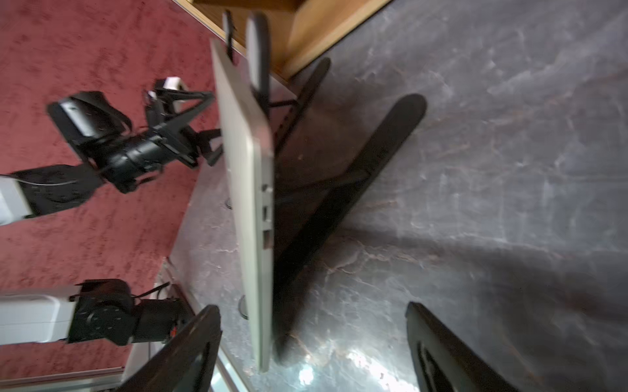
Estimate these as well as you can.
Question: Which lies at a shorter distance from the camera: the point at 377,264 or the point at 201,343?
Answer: point at 201,343

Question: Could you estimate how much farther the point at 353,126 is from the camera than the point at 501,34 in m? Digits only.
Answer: 0.080

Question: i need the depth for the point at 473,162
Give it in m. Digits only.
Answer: 0.136

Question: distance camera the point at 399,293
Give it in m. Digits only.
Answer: 0.143

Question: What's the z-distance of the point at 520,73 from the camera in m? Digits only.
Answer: 0.132

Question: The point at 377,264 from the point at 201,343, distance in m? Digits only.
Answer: 0.120

